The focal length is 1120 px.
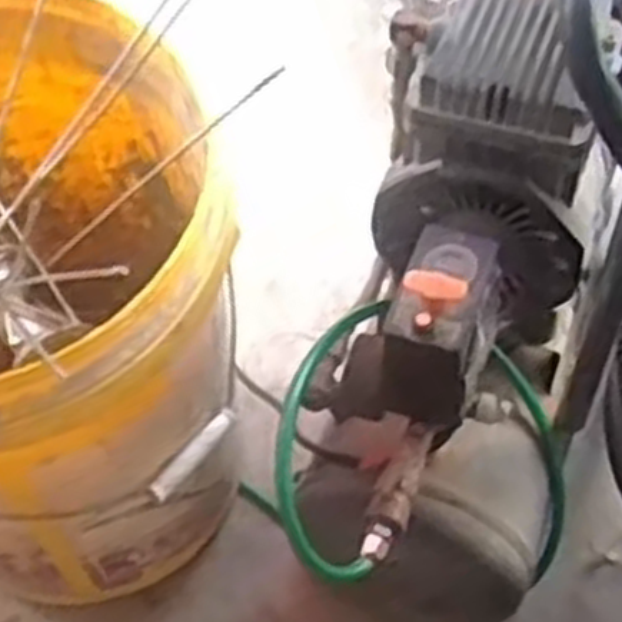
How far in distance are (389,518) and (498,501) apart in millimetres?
140

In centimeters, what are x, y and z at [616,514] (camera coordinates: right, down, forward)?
(25.0, 16.6, 90.5)

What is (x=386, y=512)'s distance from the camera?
2.055 feet

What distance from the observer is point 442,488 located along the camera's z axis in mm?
709

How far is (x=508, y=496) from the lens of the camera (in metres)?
0.746

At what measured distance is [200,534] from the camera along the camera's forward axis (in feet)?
2.889

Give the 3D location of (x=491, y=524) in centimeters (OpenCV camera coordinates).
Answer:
(11.8, 13.9, 72.2)

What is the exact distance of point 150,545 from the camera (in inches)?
32.22

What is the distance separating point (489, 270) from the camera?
0.617 meters

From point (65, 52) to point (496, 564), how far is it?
44.7 cm

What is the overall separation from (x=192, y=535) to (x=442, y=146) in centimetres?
37.9

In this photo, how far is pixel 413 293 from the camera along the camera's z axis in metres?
0.595

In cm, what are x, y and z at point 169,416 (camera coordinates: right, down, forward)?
(-9.0, 6.8, 71.6)

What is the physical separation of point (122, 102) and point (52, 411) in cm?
28.7

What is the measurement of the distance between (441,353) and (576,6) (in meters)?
0.178

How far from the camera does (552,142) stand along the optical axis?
2.002 feet

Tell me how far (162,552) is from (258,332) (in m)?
0.307

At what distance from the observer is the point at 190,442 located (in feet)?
2.448
